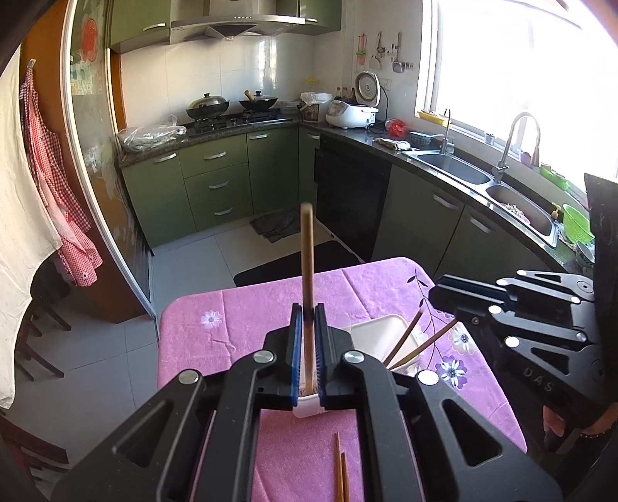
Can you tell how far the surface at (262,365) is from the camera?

around 0.076 m

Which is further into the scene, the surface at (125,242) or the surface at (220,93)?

the surface at (220,93)

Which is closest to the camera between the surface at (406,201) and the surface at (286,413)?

the surface at (286,413)

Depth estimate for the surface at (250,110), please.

around 1.563 m

